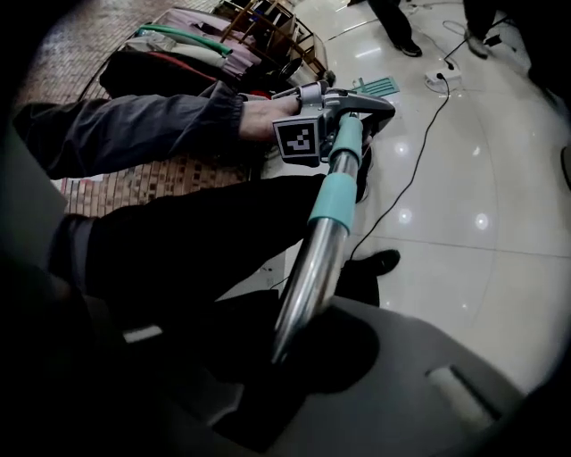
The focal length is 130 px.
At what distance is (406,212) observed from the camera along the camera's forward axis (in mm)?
488

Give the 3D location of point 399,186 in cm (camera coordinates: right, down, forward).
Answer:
(52.5, -17.9, 51.2)

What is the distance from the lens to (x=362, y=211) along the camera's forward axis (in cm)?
63.8

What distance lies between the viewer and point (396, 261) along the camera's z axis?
0.489 meters

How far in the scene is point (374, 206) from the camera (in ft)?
1.957

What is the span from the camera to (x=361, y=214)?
2.103ft

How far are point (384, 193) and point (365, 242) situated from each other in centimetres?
25.9

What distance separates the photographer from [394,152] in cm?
51.7

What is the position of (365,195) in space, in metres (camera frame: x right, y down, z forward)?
(0.402, -0.151, 0.629)

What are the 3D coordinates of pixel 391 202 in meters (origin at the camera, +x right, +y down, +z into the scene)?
(0.490, -0.109, 0.539)

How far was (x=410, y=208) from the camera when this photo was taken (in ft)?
1.553

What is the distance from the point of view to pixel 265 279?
2.810 feet

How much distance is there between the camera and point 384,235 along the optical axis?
0.555 meters
